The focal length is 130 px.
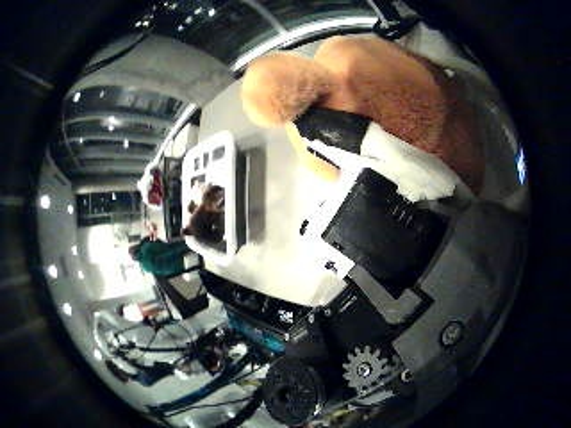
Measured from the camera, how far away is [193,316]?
42.2 cm

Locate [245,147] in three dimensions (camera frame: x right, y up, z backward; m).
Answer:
(-0.136, 0.230, -0.447)

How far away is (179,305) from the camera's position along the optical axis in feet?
1.887

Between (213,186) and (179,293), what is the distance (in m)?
0.952

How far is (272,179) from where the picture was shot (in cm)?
39.8

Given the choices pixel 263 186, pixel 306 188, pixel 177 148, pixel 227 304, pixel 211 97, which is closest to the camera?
pixel 306 188

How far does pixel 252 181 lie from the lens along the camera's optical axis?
1.440ft

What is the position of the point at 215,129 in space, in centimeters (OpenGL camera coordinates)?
(-32.9, 39.5, -54.4)

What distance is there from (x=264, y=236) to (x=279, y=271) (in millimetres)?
123

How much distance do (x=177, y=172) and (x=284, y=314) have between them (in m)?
2.870

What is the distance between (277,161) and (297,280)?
36.2cm

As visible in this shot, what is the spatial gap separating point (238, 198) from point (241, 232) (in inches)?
4.07

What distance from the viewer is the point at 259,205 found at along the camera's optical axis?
1.405ft

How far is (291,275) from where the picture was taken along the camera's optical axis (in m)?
0.383

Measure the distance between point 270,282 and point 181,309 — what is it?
659 mm

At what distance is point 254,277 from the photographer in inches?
18.19

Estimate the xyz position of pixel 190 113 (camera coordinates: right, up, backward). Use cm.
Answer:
(-154.1, 161.9, -161.0)

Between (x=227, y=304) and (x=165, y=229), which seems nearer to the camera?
(x=227, y=304)

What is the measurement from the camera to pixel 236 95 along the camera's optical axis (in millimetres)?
465

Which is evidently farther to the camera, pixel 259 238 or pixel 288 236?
pixel 259 238

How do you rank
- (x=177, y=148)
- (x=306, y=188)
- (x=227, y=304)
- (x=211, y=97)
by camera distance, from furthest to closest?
1. (x=177, y=148)
2. (x=211, y=97)
3. (x=227, y=304)
4. (x=306, y=188)

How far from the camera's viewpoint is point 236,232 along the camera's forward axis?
0.363 meters

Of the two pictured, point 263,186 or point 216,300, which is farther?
point 216,300
